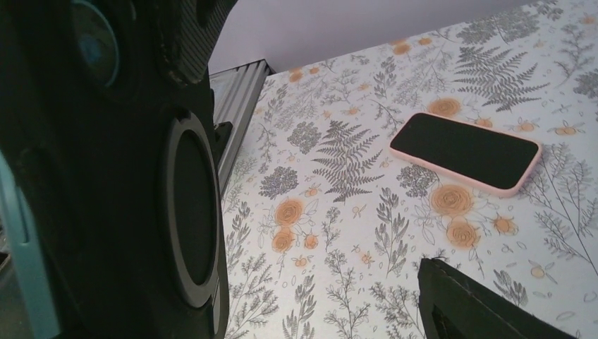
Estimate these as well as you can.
Should the pink case seen at (505, 193) be slid right or left to be centred horizontally, assuming the camera doesn't move? Answer: left
To line the gripper up with the phone along the image's horizontal axis, should it move left or right? Answer: right
If the gripper moves 8 cm straight forward, do its fingertips overshoot the position level with the pink case seen at (505, 193)? Answer: No
